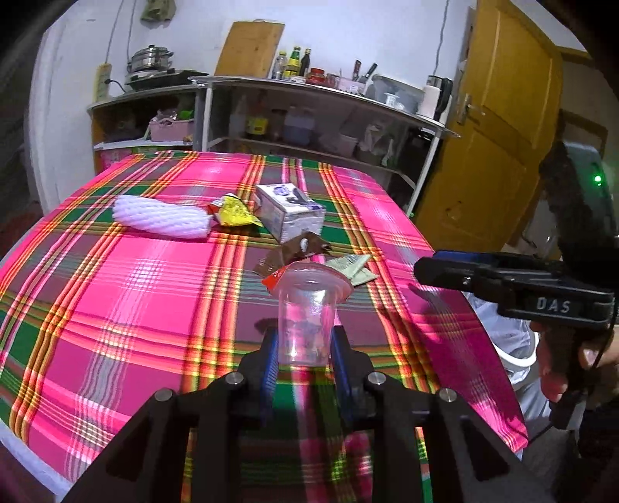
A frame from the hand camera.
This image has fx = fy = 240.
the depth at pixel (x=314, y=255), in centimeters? 23.1 centimeters.
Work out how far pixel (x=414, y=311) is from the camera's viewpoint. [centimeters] It's 19.8 centimeters away.
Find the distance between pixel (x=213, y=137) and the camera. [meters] Its depth is about 0.954 meters.
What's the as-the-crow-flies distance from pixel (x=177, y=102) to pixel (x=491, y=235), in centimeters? Somewhere around 198.9 centimeters.
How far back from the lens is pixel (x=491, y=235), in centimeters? It's 123.3 centimeters away.
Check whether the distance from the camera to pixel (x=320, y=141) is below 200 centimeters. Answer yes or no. yes
